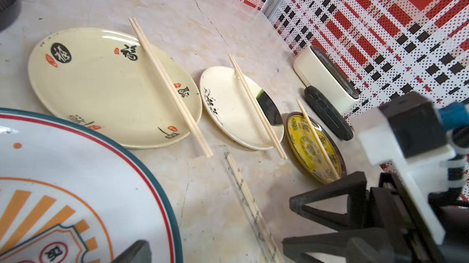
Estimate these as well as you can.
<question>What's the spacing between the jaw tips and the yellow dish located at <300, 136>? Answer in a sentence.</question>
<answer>Distance is 0.309m.</answer>
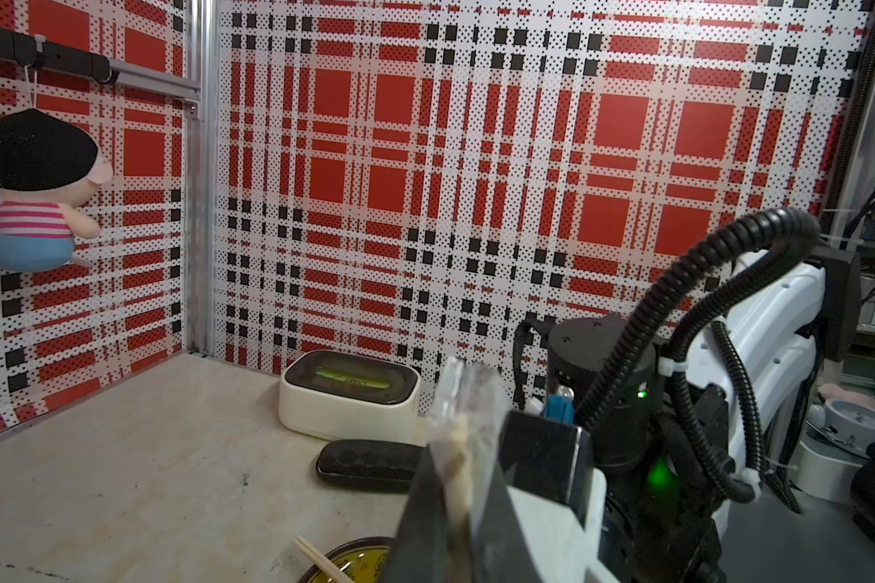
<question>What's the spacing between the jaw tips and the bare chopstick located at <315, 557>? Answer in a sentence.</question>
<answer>Distance is 0.380m.</answer>
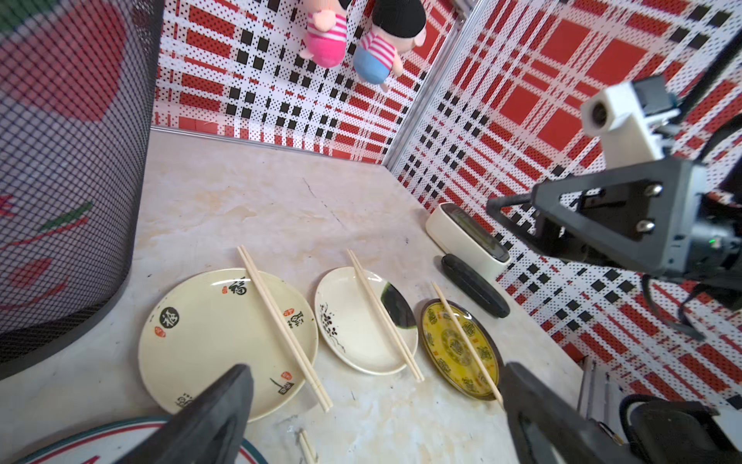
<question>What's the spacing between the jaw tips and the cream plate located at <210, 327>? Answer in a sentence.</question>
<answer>Distance is 0.226m.</answer>
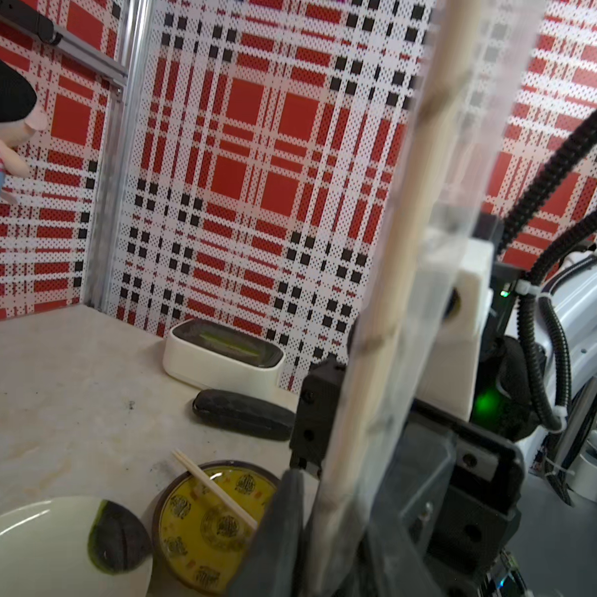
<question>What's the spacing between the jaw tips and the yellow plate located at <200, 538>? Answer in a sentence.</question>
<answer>Distance is 0.315m.</answer>
